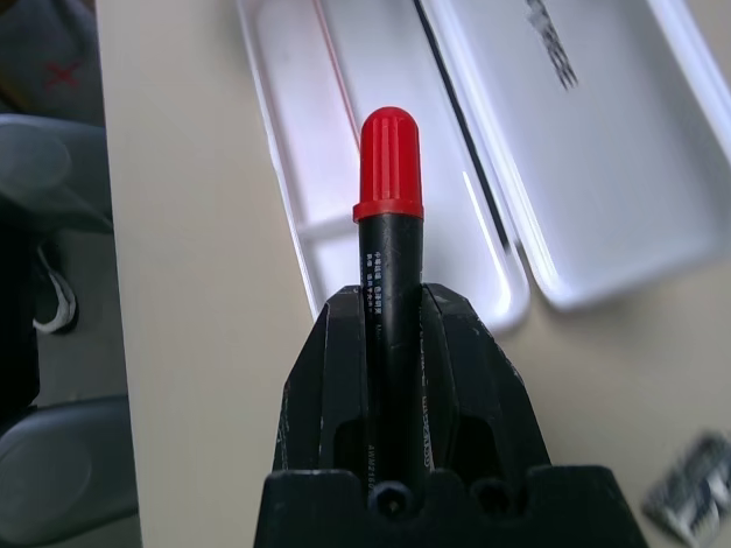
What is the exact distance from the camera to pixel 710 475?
0.544 ft

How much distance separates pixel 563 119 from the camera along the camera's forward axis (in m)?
0.16

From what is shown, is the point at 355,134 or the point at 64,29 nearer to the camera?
the point at 355,134

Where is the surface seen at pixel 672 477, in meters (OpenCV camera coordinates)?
(0.114, 0.076, 0.172)

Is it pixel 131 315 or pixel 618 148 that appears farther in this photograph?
pixel 131 315

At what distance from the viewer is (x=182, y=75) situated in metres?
0.23

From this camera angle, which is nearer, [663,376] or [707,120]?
[707,120]

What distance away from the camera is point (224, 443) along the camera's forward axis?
0.596 feet

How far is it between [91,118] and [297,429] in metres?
1.25

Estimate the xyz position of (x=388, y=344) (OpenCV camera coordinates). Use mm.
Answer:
(6, 18, 119)

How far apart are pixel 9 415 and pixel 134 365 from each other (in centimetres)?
20.2

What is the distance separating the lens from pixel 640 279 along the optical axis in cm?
13.5

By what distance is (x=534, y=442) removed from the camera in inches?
3.02

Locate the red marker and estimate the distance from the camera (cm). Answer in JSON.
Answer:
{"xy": [389, 170], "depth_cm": 12.3}

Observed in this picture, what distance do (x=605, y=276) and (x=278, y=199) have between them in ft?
0.44

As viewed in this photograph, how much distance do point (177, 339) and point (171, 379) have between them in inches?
0.65

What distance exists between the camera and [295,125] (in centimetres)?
21.3

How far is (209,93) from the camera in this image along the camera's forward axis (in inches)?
8.74
